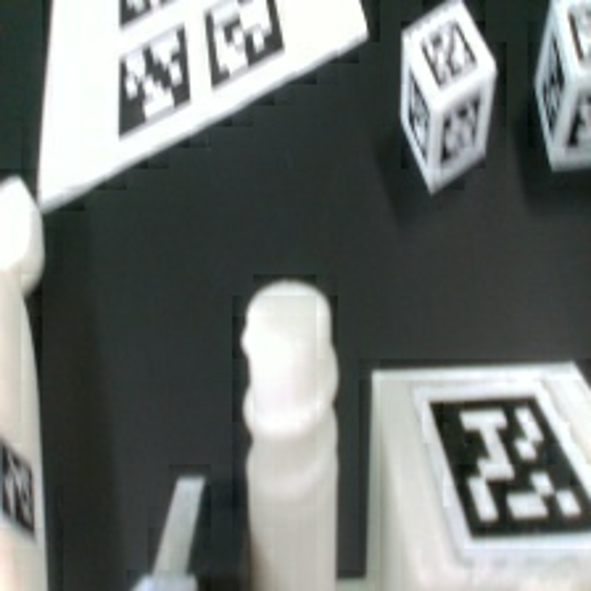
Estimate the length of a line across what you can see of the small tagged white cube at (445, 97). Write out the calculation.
Actual size ≈ 4.0 cm
Opposite edges: (402, 97), (492, 97)
Apparent size = 492 - 402 = 90 px
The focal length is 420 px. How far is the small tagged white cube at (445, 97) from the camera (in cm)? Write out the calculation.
Distance = focal length × actual size / apparent size = 420 × 4.0 / 90 = 18.7 cm
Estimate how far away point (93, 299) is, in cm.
22.2
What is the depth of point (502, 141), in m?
0.209
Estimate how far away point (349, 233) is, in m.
0.208
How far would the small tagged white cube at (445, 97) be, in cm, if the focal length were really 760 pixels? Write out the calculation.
Distance = focal length × actual size / apparent size = 760 × 4.0 / 90 = 33.8 cm
